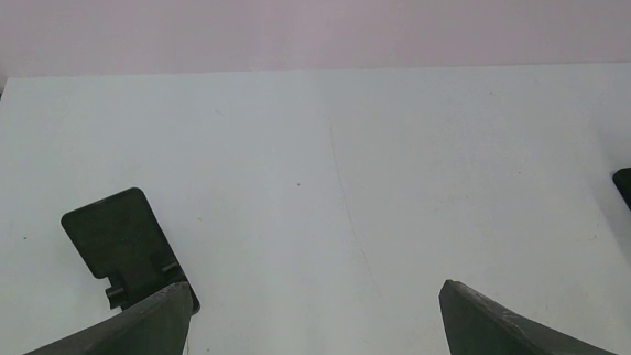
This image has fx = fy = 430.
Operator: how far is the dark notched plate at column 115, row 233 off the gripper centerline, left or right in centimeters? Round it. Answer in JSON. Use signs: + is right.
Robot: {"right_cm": -17}
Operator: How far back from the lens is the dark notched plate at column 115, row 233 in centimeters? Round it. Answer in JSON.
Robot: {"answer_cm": 37}
